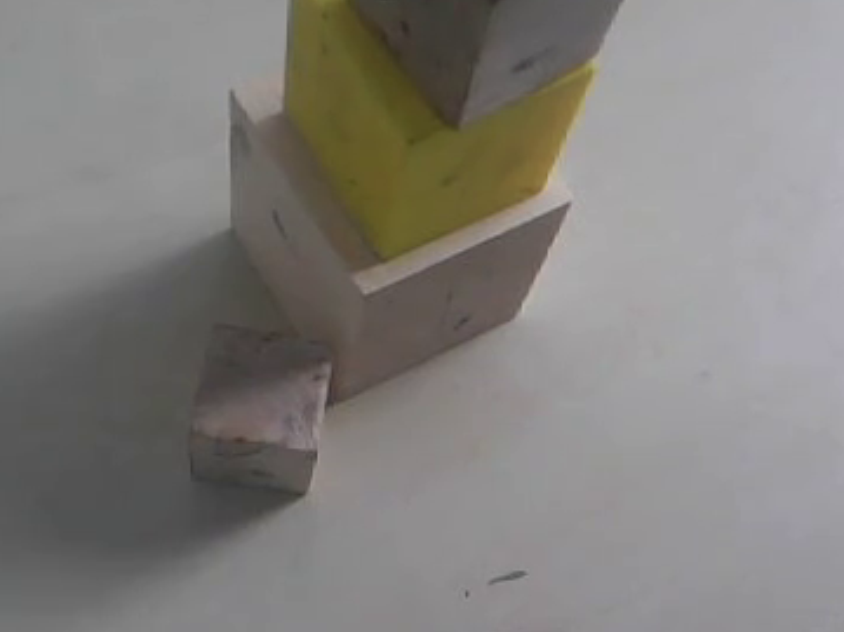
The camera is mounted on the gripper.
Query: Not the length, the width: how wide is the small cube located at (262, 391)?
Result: About 3.8 centimeters
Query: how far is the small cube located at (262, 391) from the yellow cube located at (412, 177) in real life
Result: About 9.2 centimeters
